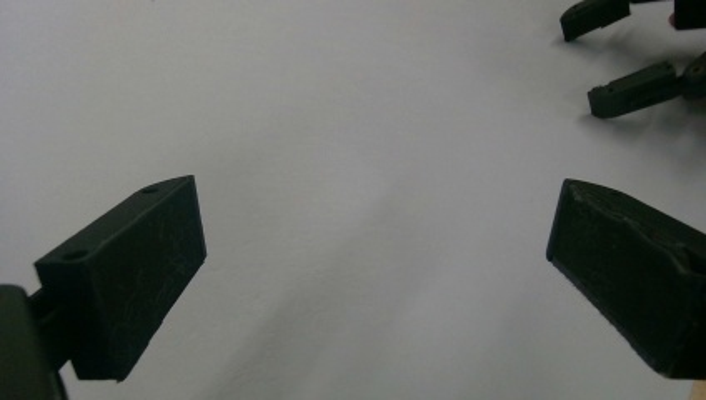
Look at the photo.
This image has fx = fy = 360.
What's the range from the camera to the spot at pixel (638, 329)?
I'd say 6.7 cm.

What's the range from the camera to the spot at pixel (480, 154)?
I'd say 20.7 cm.

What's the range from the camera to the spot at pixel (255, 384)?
I'd say 14.0 cm.

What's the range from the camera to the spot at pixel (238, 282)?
I'd say 16.0 cm.

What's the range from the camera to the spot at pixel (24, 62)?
I'd say 21.4 cm.

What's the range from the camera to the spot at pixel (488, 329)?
I'd say 15.9 cm.

